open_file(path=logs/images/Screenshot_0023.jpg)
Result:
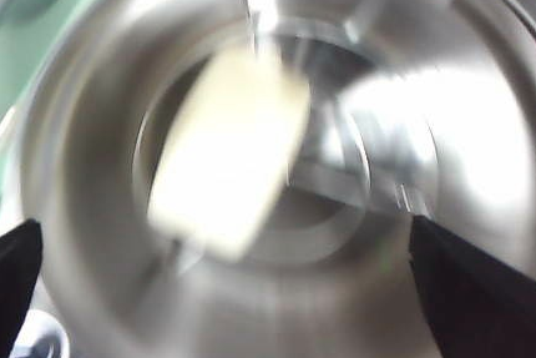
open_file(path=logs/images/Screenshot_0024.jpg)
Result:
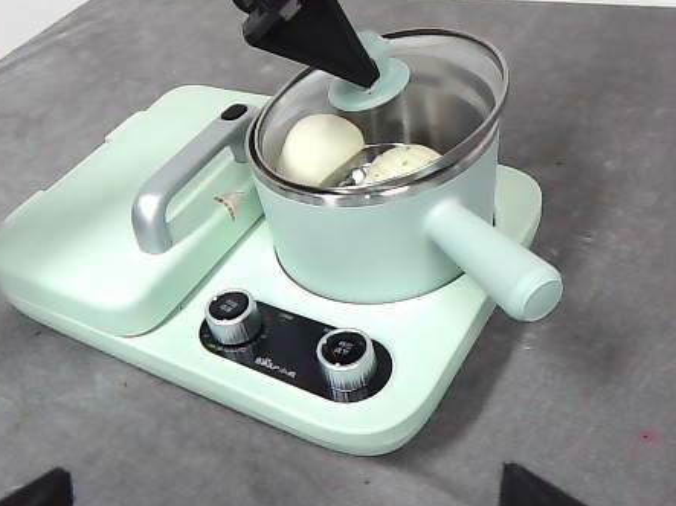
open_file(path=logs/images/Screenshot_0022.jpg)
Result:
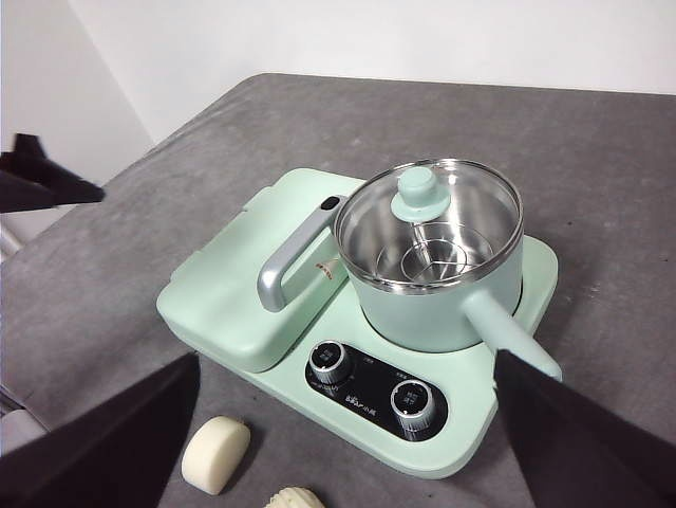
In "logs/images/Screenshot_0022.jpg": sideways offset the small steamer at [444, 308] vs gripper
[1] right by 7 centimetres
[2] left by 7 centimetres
1
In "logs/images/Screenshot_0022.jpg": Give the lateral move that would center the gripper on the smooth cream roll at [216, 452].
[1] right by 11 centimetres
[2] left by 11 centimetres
2
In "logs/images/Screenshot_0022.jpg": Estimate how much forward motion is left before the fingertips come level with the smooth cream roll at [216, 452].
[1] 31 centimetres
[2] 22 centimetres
2
